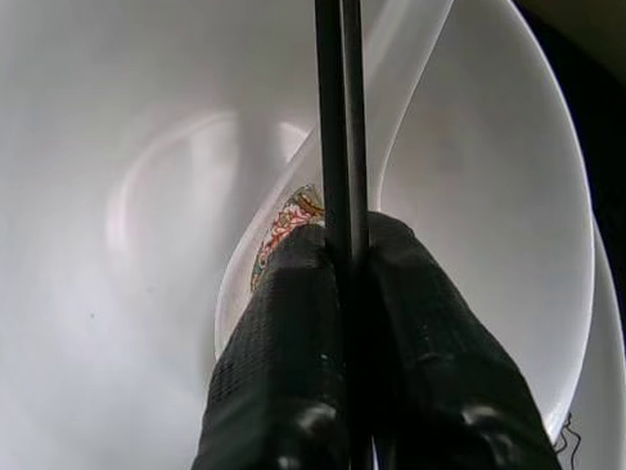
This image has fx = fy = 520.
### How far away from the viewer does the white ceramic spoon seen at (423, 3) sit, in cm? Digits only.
10.4

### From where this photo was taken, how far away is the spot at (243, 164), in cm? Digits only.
13.6

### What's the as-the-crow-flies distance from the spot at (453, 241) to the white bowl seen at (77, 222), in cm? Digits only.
9.2

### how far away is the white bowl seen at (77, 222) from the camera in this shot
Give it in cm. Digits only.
11.4

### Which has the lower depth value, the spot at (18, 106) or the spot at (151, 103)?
spot at (18, 106)

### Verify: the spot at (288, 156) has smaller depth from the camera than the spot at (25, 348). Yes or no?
no

